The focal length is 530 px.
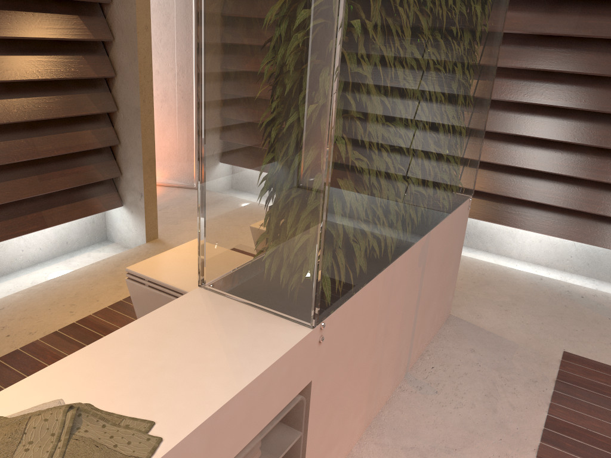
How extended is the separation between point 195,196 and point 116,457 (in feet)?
11.2

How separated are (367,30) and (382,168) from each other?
0.37 meters

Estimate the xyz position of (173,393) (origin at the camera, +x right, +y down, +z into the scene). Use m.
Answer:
(-0.25, 0.31, 0.99)

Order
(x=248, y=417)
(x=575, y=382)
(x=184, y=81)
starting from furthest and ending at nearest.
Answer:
(x=184, y=81) → (x=575, y=382) → (x=248, y=417)

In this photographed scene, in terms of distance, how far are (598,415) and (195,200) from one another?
296cm

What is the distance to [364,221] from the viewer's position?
134 centimetres

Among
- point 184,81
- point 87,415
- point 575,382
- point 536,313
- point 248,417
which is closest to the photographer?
point 87,415

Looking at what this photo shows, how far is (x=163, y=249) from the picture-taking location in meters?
3.12

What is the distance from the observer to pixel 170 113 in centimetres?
411

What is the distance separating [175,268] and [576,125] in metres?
2.44

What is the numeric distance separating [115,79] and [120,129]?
27cm

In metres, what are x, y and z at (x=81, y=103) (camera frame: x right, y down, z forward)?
(-1.19, -0.67, 2.82)

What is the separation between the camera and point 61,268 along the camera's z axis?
2960 millimetres

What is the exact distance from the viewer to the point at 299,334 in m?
1.21

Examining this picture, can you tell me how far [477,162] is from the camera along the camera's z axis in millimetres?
2309

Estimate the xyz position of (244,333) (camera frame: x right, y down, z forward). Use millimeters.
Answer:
(-138, 237, 1197)

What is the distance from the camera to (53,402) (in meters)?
0.92

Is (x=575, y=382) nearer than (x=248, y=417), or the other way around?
(x=248, y=417)

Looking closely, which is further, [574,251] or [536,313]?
[574,251]

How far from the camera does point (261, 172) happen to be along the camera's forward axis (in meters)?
1.18

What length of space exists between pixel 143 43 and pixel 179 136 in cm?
137

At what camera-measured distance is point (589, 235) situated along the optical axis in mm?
3112

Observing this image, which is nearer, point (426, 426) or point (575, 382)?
point (426, 426)
